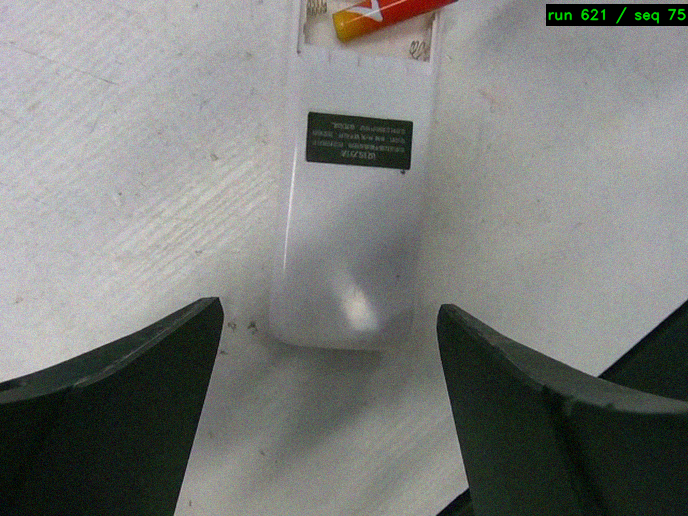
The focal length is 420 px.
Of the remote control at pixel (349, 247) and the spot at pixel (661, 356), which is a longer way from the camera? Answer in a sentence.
Depth comparison of the remote control at pixel (349, 247) and the spot at pixel (661, 356): the farther is the spot at pixel (661, 356).

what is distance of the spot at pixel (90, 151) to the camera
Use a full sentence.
The distance between the camera and the spot at pixel (90, 151) comes out to 152 mm.

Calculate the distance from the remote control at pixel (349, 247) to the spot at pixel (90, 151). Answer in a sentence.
The real-world distance between the remote control at pixel (349, 247) and the spot at pixel (90, 151) is approximately 100 mm.

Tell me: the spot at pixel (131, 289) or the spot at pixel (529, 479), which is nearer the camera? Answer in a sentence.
For the spot at pixel (131, 289) versus the spot at pixel (529, 479), closer to the camera is the spot at pixel (529, 479).

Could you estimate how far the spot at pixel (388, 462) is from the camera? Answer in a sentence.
In this image, the depth of the spot at pixel (388, 462) is roughly 175 mm.

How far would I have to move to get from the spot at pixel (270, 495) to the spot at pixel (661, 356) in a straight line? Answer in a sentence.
The spot at pixel (270, 495) and the spot at pixel (661, 356) sit about 181 mm from each other.

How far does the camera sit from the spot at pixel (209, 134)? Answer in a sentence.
The photo places the spot at pixel (209, 134) at a depth of 156 mm.

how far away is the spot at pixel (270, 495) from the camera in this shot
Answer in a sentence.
Seen from the camera, the spot at pixel (270, 495) lies at a depth of 170 mm.

